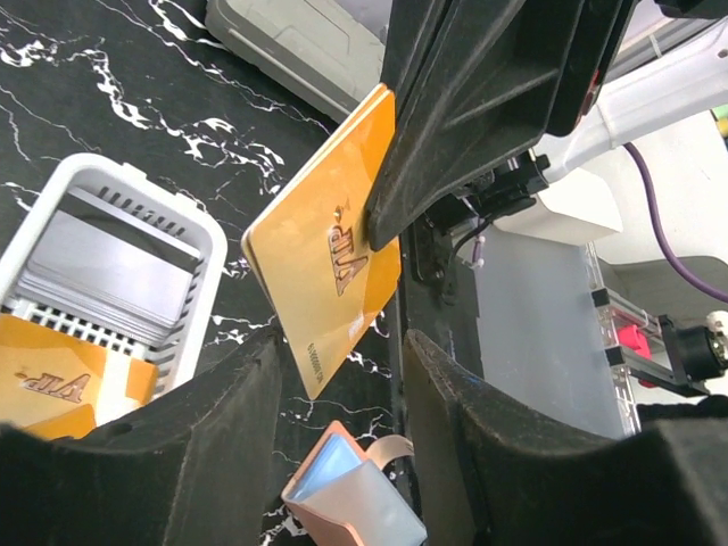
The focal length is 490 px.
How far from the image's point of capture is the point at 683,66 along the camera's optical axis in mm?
409

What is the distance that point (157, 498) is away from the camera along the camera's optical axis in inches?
2.02

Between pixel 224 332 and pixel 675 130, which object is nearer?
pixel 224 332

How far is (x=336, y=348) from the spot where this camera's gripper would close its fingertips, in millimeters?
7

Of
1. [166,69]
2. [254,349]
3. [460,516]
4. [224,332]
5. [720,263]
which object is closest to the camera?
[460,516]

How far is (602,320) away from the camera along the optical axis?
34.60 inches

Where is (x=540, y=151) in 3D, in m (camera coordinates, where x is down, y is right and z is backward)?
(-0.114, 0.167, -0.469)

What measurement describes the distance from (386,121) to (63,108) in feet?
0.95

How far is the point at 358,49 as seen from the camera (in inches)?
20.11

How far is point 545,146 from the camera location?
0.47 m

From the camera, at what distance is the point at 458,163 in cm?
15.8

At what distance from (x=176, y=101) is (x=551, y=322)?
23.07 inches

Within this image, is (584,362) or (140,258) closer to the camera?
(140,258)

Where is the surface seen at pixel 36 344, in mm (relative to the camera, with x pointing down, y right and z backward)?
(36, -167, -243)

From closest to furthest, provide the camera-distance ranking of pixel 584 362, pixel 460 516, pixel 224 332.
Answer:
1. pixel 460 516
2. pixel 224 332
3. pixel 584 362

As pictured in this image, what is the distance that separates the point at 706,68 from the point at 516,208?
0.18 meters

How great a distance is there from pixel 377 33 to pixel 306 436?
18.65 inches

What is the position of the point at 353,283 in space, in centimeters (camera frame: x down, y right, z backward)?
(0.3, -0.3, -14.6)

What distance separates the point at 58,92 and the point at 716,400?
129.1 cm

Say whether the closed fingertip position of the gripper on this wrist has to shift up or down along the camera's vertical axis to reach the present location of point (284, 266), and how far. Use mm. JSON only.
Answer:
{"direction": "up", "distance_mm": 21}

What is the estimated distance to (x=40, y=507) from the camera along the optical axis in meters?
0.04

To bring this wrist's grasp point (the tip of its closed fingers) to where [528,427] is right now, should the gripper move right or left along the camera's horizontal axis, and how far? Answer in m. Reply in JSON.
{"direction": "right", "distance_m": 0.032}

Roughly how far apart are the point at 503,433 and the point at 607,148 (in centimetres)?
45.2

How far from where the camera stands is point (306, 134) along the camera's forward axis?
485 mm

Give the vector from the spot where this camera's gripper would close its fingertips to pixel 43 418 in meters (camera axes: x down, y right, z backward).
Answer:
(0.052, -0.150, -0.085)

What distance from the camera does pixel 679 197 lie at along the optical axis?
7.594 ft

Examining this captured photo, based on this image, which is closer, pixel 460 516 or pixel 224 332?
pixel 460 516
